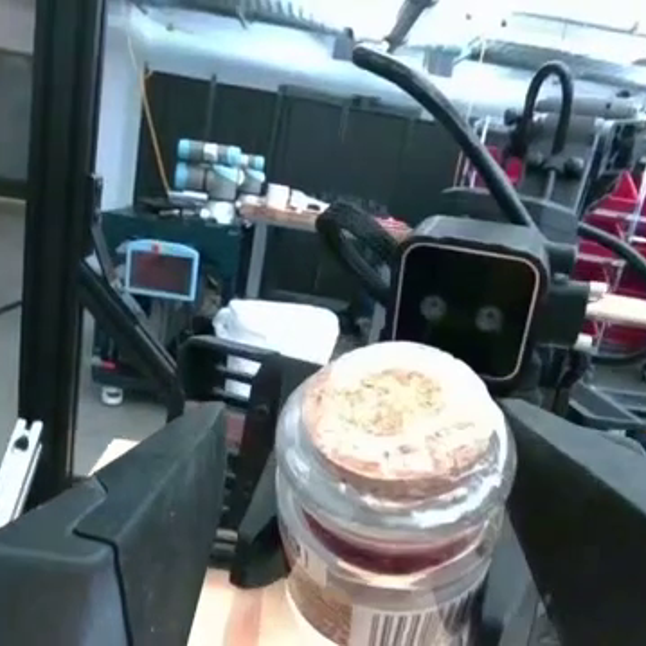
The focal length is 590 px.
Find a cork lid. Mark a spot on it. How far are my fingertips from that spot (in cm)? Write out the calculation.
Where the fingertips would meet: pixel (352, 422), depth ≈ 10.9 cm
Cork lid: pixel (405, 423), depth ≈ 9.1 cm
Ahead = object depth − fingertip depth = 9.1 − 10.9 = -1.8 cm
Right of the fingertips ≈ 0.7 cm
Down from the fingertips ≈ -0.3 cm
Total distance = √(ahead² + right² + down²) = √((-1.8)² + 0.7² + (-0.3)²) = 2.0 cm
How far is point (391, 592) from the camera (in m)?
0.095
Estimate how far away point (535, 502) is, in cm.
8.5
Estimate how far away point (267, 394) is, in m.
0.188
